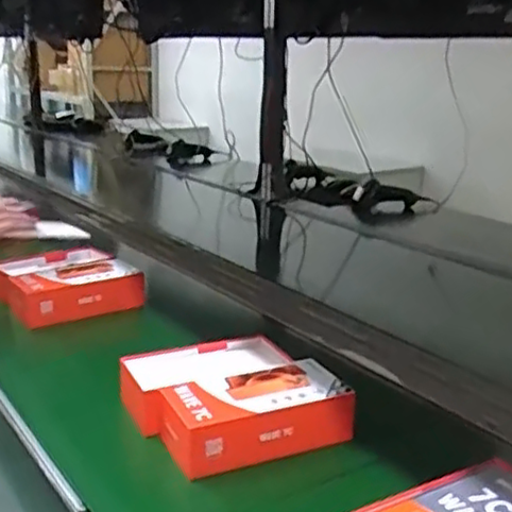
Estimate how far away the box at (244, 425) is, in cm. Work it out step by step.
Edge pixels: (159, 438), (354, 391)
Physical size ~ 20.6 cm
Size in pixels = sqrt((354 - 159)**2 + (438 - 391)**2) = 201 px
Focal length ~ 710 px
Distance from the camera = focal length * physical size / size in pixels = 710 * 20.6 / 201 = 72.8 cm
